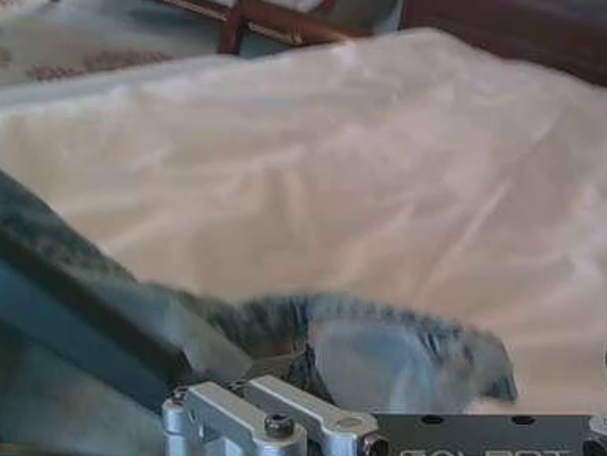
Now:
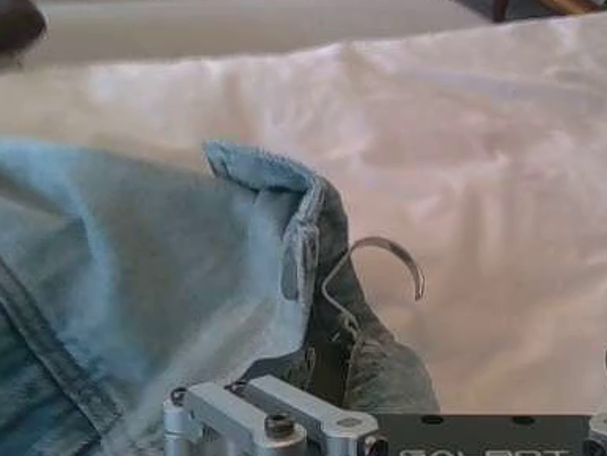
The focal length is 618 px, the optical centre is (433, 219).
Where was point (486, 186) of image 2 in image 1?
[285, 166]
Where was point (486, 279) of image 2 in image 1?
[296, 229]
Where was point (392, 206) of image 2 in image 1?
[198, 192]
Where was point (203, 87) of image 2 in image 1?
out of view
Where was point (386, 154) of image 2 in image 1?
[185, 157]
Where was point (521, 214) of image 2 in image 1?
[319, 180]
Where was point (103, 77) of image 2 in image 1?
out of view
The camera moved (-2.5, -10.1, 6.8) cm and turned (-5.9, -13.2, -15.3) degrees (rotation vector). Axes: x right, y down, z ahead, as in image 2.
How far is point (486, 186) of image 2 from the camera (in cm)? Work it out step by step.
In image 1: (285, 166)
Lens distortion: small
Corrected for the turn = (285, 166) rotated by (5.9, 13.2, 15.3) degrees = (455, 85)
Disparity in y = 85 - 186 = -101 px
Pixels from centre = 85 - 219 = -134 px
Depth = (focal length × move down - pixels from centre × move ahead) / disparity = (618 × (-10.1) - (-134) × 6.8) / (-101) = (-6241.8 - (-911.2)) / (-101) = -5330.6 / (-101) = 52.8 cm
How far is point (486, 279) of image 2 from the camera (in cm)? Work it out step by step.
In image 1: (296, 229)
Lens distortion: small
Corrected for the turn = (296, 229) rotated by (5.9, 13.2, 15.3) degrees = (449, 149)
Disparity in y = 149 - 279 = -130 px
Pixels from centre = 149 - 219 = -70 px
Depth = (focal length × move down - pixels from centre × move ahead) / disparity = (618 × (-10.1) - (-70) × 6.8) / (-130) = (-6241.8 - (-476)) / (-130) = -5765.8 / (-130) = 44.4 cm
